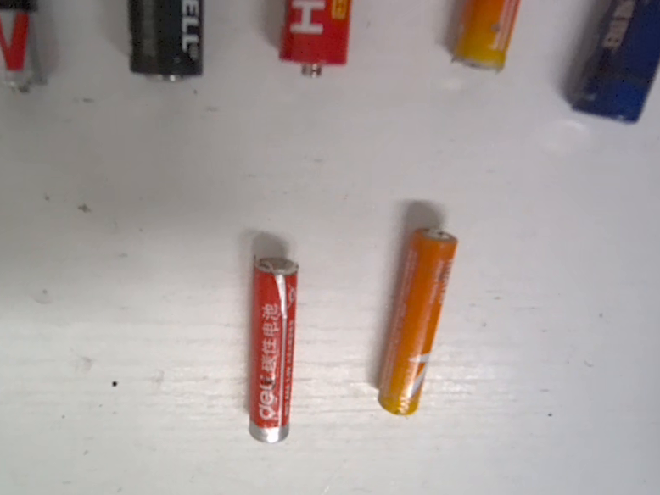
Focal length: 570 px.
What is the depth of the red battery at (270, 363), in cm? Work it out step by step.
Actual span ~ 4.4 cm
Edge pixels: (267, 442), (276, 256)
Span in pixels = sqrt((276 - 267)**2 + (442 - 256)**2) = 186 px
Distance from the camera = focal length * actual span / span in pixels = 570 * 4.4 / 186 = 13.5 cm
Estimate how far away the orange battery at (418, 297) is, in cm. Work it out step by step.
Actual span ~ 4.4 cm
Edge pixels: (392, 412), (435, 228)
Span in pixels = sqrt((435 - 392)**2 + (412 - 228)**2) = 189 px
Distance from the camera = focal length * actual span / span in pixels = 570 * 4.4 / 189 = 13.3 cm
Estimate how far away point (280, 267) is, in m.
0.13
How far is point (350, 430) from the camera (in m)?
0.15
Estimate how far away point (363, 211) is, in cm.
13.1
